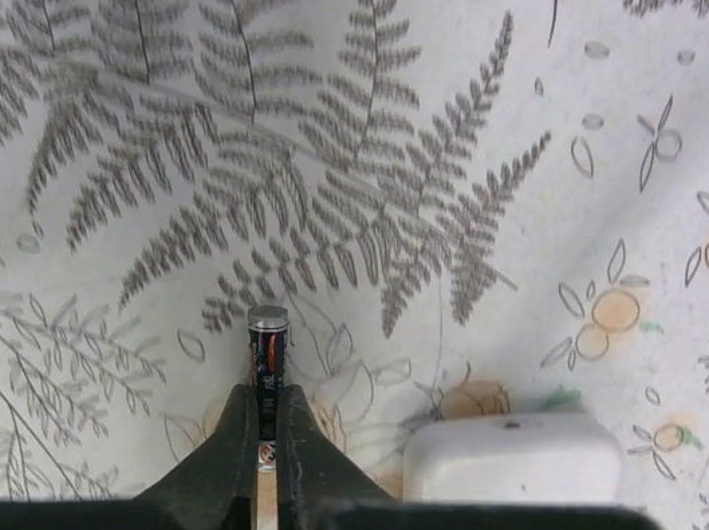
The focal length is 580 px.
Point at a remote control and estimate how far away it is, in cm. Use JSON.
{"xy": [515, 457], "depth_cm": 14.1}
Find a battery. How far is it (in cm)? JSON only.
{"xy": [267, 351], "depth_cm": 13.8}
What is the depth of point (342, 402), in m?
0.154
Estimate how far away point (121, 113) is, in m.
0.131
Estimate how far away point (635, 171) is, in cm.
14.0
